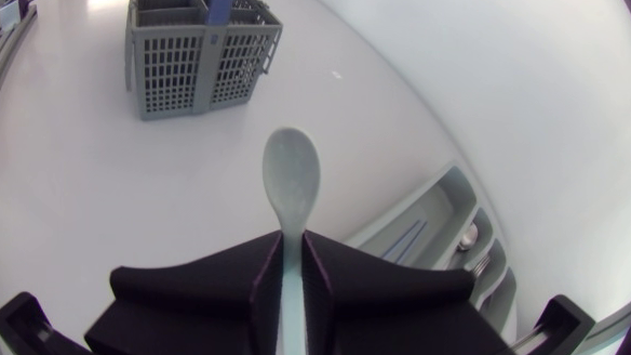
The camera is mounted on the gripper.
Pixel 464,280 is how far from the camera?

41 millimeters.

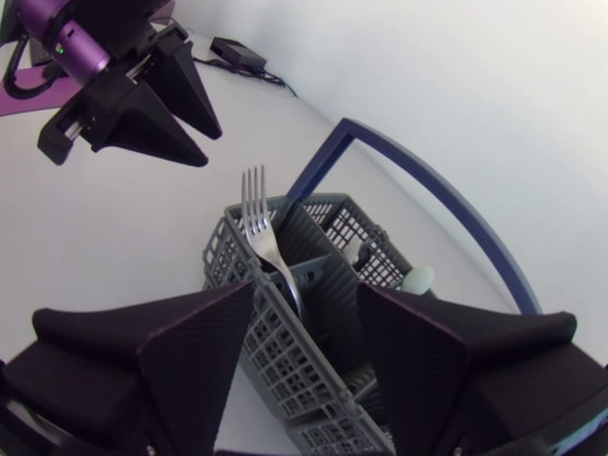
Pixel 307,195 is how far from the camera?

249 millimeters.

